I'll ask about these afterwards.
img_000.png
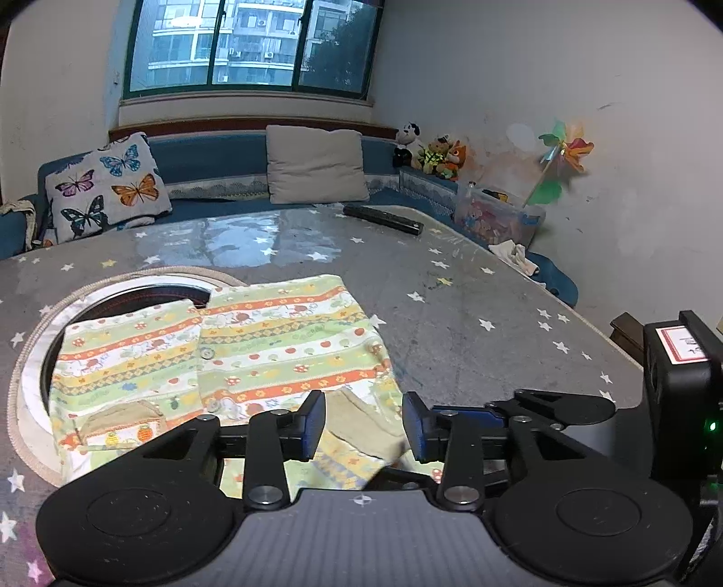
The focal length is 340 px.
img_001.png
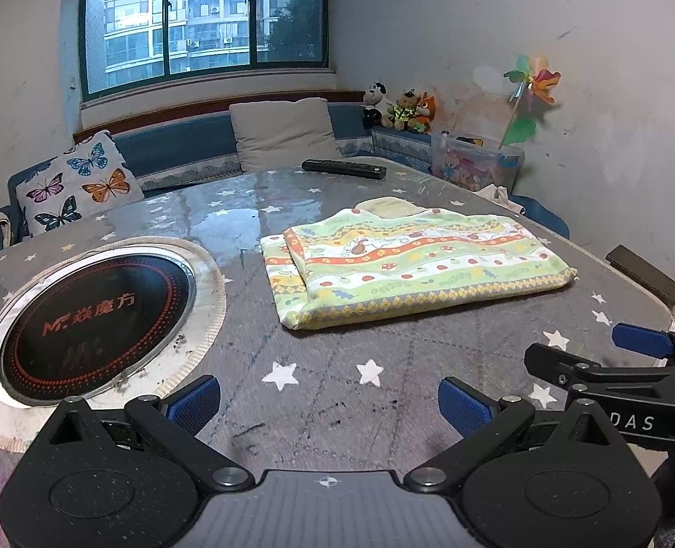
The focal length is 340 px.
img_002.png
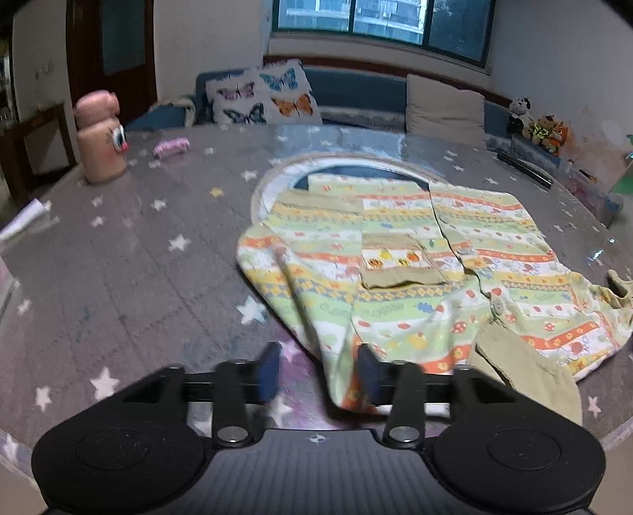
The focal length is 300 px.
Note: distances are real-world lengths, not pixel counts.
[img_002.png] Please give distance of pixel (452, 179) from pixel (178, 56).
2.11 m

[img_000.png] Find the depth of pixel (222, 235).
0.50 m

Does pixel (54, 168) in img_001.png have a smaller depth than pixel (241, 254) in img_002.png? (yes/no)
no

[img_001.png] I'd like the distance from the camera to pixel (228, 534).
0.04 m

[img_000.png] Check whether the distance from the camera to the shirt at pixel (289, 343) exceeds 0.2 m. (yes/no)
yes

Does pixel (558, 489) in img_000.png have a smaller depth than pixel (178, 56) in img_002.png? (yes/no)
yes

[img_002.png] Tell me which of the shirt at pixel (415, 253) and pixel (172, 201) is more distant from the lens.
pixel (172, 201)

